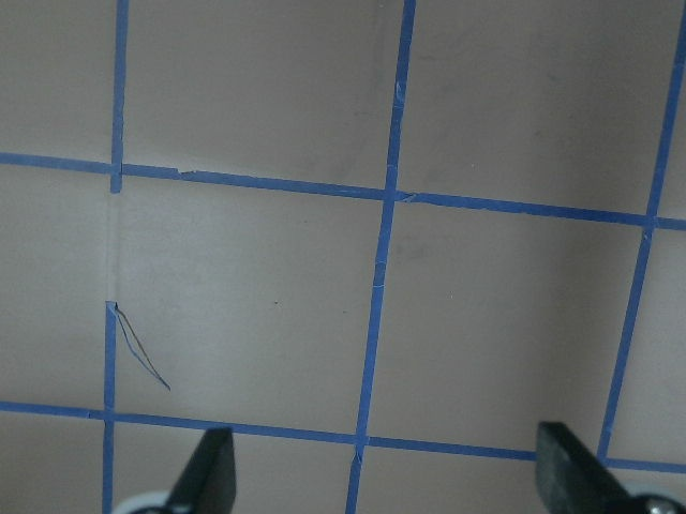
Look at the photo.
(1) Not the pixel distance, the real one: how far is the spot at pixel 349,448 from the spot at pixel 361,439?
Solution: 15 mm
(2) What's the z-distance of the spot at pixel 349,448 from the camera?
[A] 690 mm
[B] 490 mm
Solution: [B] 490 mm
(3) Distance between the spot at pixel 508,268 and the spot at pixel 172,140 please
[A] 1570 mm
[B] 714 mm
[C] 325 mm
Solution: [C] 325 mm
